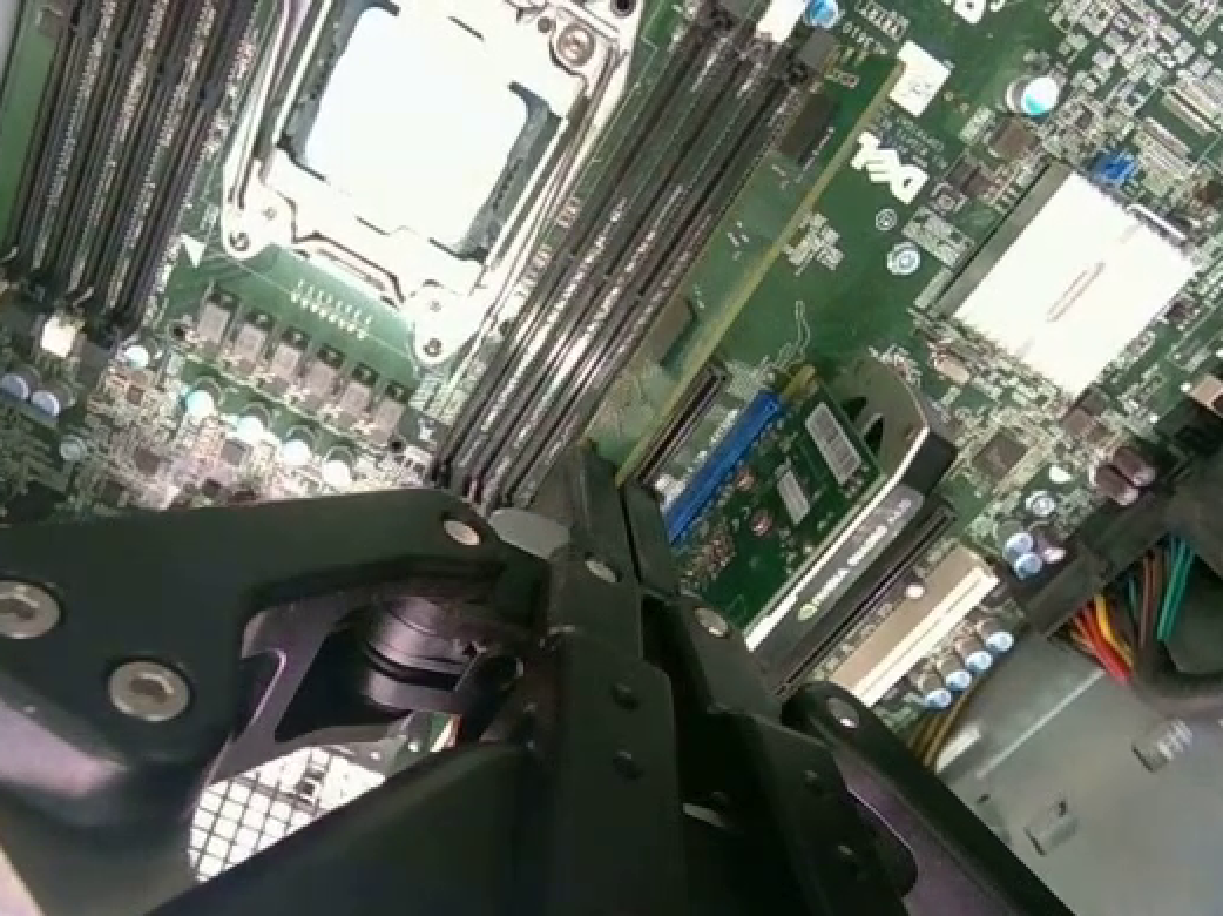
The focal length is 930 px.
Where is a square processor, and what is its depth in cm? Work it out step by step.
Pixel: (1071, 275)
Edge pixels: (998, 228), (1132, 339)
Size in the image = √((1132 - 998)² + (339 - 228)²) = 174 px
True size ≈ 4.5 cm
Depth = focal length × true size / size in the image = 930 × 4.5 / 174 = 24.1 cm
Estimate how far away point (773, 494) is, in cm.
23.0
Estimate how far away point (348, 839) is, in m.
0.073
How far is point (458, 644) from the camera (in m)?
0.121
